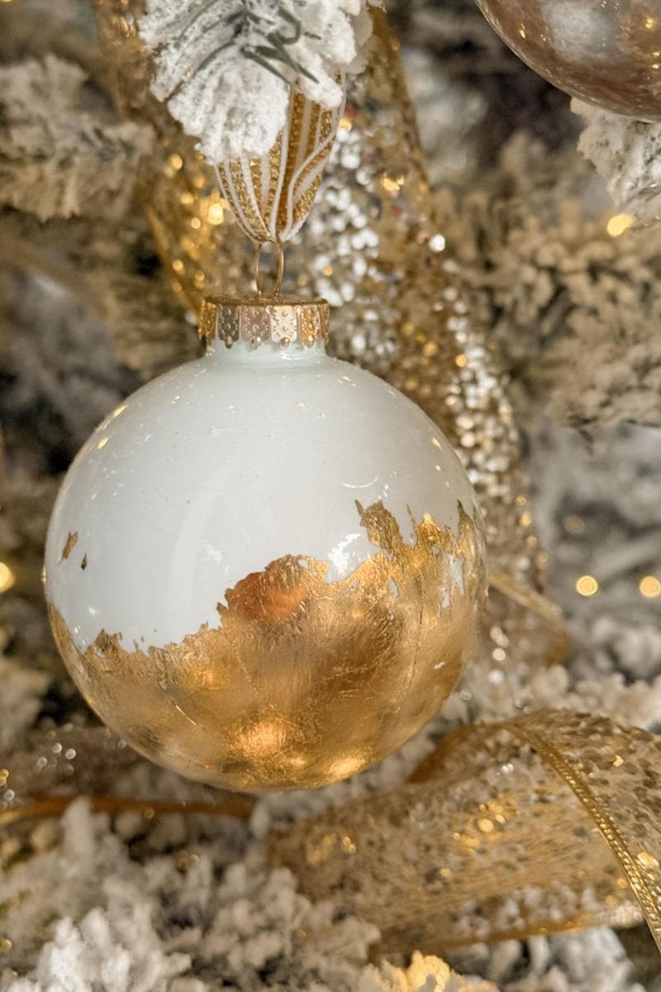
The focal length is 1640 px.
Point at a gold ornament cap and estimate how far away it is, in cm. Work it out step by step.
Position in the image: (264, 321)
Endpoints: (200, 319), (329, 322)
Apparent span = √((329 - 200)² + (322 - 319)²) = 129 px
Physical span ≈ 2.3 cm
Depth = focal length · physical span / apparent span = 1640 · 2.3 / 129 = 29.2 cm
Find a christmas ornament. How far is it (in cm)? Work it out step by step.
Position in the image: (263, 557)
Endpoints: (259, 788), (272, 299)
Apparent span = √((272 - 259)² + (788 - 299)²) = 489 px
Physical span ≈ 8.3 cm
Depth = focal length · physical span / apparent span = 1640 · 8.3 / 489 = 27.8 cm
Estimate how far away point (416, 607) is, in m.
0.282
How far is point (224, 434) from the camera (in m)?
0.276
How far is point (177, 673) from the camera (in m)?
0.276
